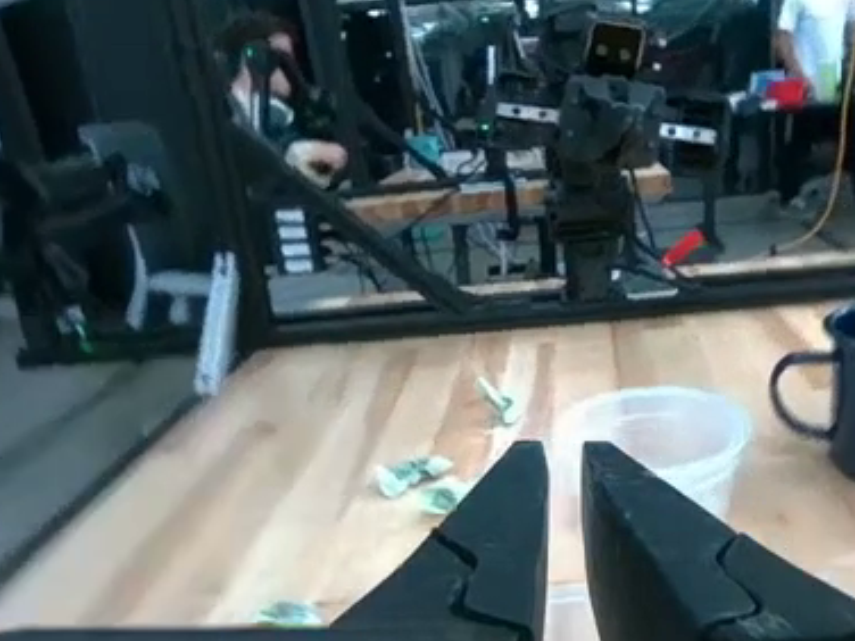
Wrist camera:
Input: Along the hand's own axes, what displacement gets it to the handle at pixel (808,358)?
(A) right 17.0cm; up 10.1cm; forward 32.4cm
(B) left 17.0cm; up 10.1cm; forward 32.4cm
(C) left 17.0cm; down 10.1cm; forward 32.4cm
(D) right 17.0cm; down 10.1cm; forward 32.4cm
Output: (D)
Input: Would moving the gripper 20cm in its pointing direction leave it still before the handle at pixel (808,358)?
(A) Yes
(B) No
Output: (A)
